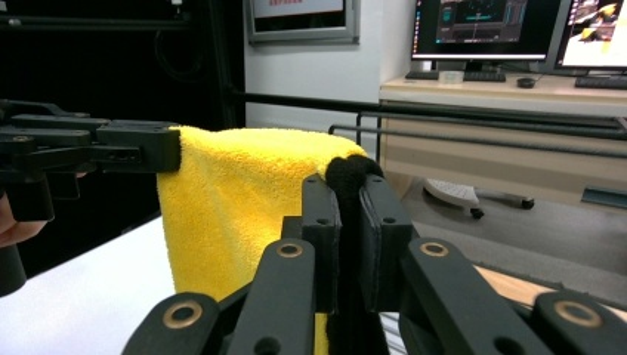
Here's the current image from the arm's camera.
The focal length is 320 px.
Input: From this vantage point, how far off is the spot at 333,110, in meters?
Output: About 1.256 meters.
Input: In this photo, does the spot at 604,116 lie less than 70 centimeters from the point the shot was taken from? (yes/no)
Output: No.
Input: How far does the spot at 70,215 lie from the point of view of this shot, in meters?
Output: About 1.421 meters.
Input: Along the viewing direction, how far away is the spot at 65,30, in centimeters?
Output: About 109.7 centimeters.
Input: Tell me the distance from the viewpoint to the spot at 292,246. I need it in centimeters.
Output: About 6.9 centimeters.
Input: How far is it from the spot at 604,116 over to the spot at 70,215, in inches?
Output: About 83.3 inches.
